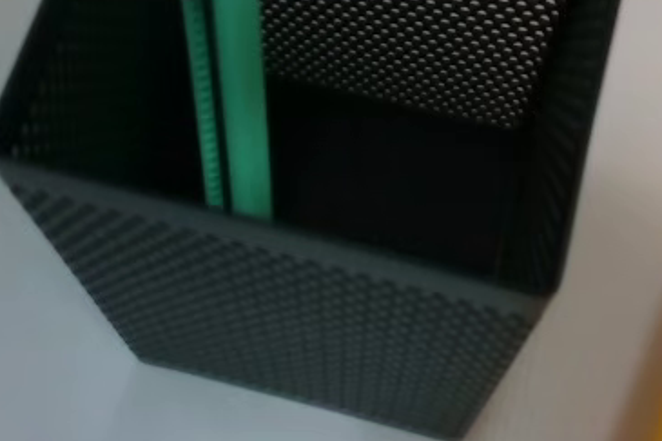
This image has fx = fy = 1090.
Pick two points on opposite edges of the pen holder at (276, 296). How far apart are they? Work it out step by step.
Real size ≈ 7.0 cm
Edge pixels: (37, 15), (591, 131)
Apparent size = sqrt((591 - 37)^2 + (131 - 15)^2) = 566 px
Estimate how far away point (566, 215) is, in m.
0.129
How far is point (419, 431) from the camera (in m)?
0.222
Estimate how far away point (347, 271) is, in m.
0.138
